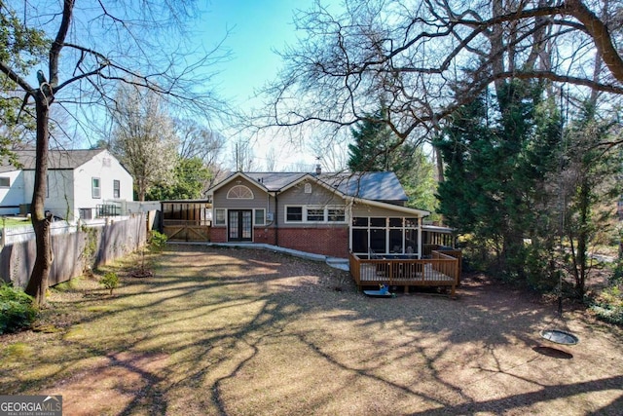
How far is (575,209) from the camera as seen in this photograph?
34.0 ft

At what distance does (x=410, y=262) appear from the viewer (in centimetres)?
1226

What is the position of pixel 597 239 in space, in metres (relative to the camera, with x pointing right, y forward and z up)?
(8.70, 10.19, -0.95)

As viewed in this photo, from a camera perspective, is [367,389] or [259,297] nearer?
[367,389]

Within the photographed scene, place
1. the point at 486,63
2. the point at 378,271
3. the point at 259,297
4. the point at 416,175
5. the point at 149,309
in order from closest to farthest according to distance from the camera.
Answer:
the point at 486,63, the point at 149,309, the point at 259,297, the point at 378,271, the point at 416,175

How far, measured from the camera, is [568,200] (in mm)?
10406

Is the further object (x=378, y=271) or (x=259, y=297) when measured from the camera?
(x=378, y=271)

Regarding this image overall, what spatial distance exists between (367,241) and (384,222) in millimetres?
1253

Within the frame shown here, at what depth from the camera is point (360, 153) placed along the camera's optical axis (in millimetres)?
23859

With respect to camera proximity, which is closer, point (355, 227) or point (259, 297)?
point (259, 297)

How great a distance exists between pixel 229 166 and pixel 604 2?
138 feet

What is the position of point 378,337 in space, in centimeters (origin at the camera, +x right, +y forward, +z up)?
(145, 729, -282)

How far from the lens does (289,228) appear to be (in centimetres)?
1769

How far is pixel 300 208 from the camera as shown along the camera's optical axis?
17750 mm

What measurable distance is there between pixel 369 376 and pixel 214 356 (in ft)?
8.68

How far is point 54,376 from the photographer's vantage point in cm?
457

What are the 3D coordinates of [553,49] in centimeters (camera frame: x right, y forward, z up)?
(393, 543, 258)

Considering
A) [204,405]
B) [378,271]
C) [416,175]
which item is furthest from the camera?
[416,175]

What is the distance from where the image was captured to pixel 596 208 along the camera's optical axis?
10180 mm

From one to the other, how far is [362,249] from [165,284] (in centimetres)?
955

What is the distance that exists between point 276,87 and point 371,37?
1.97 metres

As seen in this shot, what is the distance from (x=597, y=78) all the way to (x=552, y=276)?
7215mm

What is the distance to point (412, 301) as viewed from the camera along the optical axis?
10.9 metres
